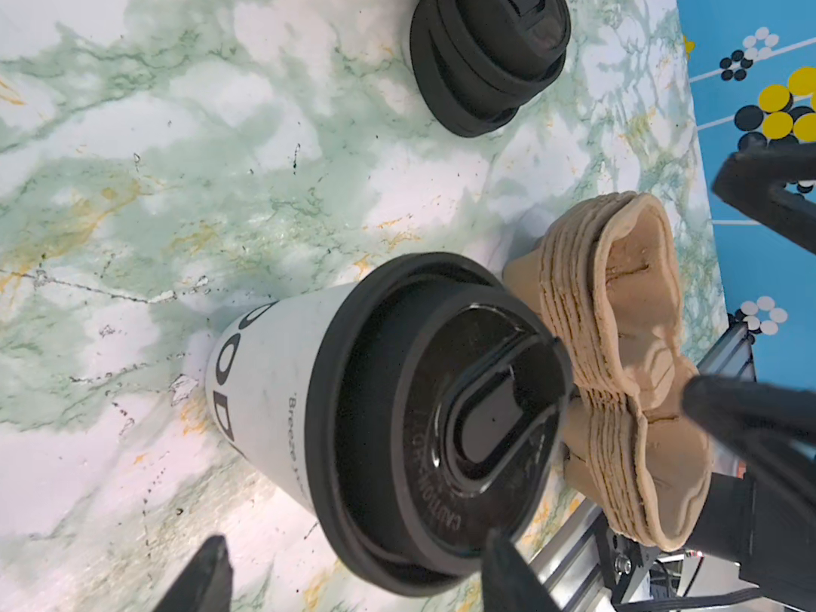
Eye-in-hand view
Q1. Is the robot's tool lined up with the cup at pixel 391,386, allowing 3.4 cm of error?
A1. Yes.

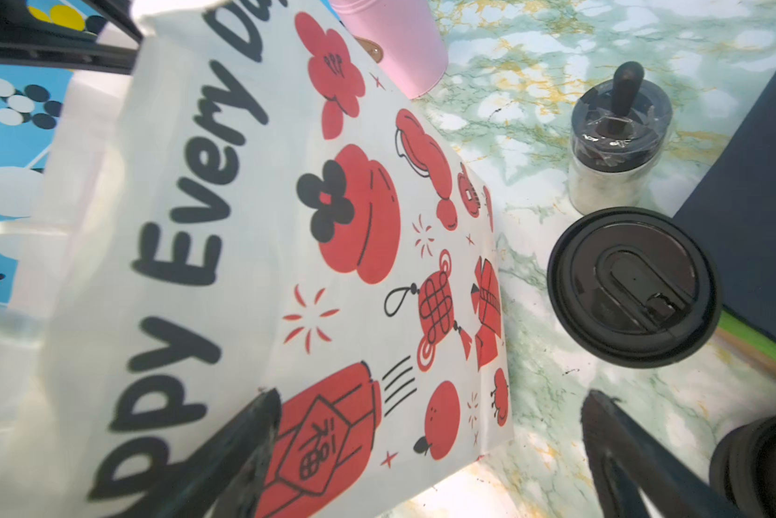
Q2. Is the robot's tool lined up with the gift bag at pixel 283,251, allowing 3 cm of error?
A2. No.

